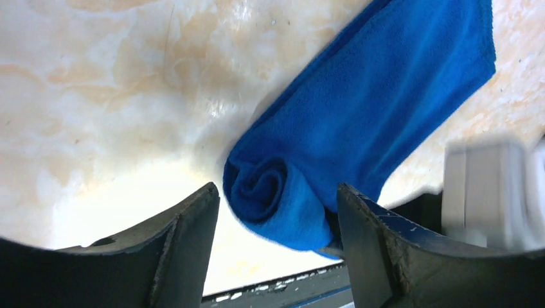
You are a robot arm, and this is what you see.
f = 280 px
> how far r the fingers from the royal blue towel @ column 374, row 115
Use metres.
0.109 meters
